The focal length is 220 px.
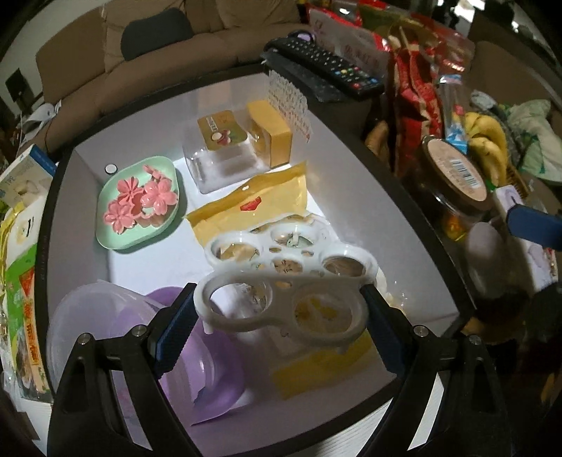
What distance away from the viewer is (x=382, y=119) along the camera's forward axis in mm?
244

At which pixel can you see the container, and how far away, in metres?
(148, 271), 0.210 metres

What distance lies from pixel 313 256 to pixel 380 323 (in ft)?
0.205

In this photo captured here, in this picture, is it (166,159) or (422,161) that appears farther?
(166,159)

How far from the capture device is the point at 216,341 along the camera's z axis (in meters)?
0.176

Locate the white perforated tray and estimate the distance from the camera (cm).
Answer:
(285, 278), 11.4 cm

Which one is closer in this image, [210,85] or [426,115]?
[426,115]

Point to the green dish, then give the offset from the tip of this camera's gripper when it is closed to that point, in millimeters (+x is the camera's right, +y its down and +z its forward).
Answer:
(124, 239), offset (-184, -20, 80)

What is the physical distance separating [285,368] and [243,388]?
1.73 inches

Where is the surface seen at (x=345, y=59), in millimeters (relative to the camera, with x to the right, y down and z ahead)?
(94, -239, 231)

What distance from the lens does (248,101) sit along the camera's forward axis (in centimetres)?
25.7

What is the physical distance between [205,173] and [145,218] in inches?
3.80

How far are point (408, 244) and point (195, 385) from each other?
0.715ft

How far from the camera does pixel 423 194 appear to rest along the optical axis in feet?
0.545

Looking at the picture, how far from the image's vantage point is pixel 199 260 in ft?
0.720

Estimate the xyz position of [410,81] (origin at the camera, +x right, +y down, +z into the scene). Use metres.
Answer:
(0.142, -0.158, 0.164)

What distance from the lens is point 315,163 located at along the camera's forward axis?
8.69 inches

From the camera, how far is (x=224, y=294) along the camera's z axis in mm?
203

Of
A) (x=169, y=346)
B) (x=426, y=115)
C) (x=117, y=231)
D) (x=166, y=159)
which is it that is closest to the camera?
(x=169, y=346)

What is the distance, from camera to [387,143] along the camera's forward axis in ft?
0.818
